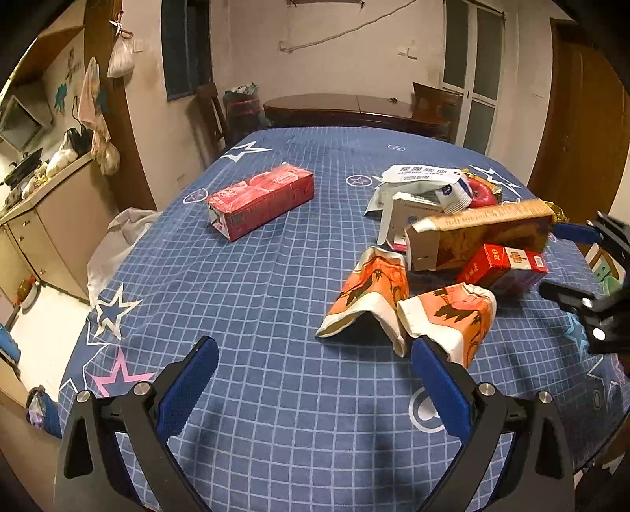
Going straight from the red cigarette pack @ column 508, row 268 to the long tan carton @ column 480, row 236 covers 4.0 cm.
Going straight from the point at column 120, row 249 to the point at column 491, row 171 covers 161.8 cm.
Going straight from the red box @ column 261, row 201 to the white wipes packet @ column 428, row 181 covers 18.7 cm.
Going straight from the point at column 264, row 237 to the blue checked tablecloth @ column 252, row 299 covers 8.7 cm.
